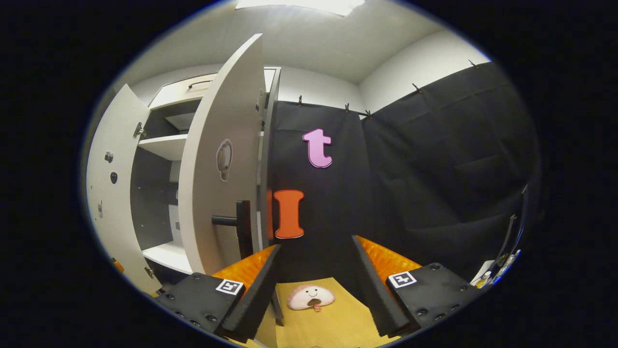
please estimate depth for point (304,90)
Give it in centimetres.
From the viewpoint of this photo, point (304,90) is 133.0 cm away.

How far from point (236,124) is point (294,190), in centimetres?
Straight-line distance, point (294,190) to point (236,124): 70.6 cm.

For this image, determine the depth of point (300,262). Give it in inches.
From the lens, point (300,262) is about 31.8 in away.

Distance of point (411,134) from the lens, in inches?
In this image, the depth of point (411,134) is roughly 26.1 in.

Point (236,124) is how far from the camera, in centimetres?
From where the picture was taken, point (236,124) is about 16.4 cm away.

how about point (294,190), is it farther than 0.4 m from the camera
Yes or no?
Yes

